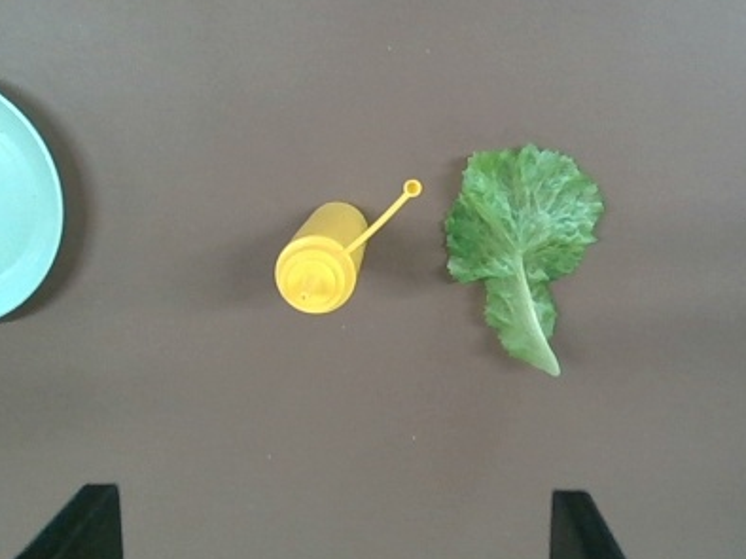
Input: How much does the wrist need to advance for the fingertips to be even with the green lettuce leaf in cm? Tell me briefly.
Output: 38.8 centimetres in the pointing direction.
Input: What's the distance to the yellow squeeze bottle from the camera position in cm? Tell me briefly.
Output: 41.9 centimetres from the camera.
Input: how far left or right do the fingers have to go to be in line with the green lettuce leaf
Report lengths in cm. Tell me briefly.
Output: Maybe 11.6 centimetres to the right.
